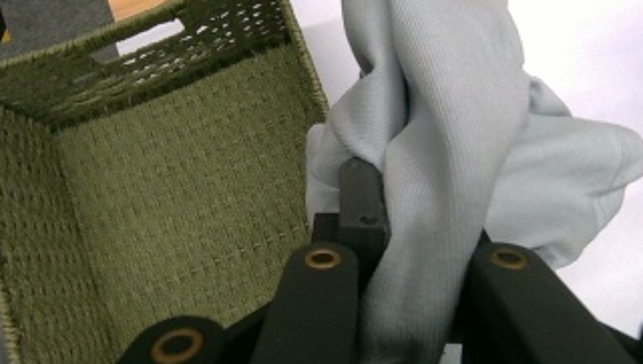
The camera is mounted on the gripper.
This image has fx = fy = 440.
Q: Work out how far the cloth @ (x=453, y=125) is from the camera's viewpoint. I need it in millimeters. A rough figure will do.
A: Approx. 83 mm.
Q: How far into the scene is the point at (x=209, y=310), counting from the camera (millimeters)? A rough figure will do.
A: Approx. 406 mm.
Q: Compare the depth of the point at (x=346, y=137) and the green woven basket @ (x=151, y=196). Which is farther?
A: The green woven basket @ (x=151, y=196).
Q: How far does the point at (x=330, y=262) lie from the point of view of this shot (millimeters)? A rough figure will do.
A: Approx. 76 mm.
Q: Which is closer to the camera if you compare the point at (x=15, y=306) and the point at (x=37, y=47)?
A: The point at (x=15, y=306).
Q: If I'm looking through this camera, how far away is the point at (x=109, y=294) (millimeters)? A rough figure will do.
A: Approx. 414 mm.
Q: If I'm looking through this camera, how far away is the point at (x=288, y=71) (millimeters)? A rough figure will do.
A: Approx. 425 mm.
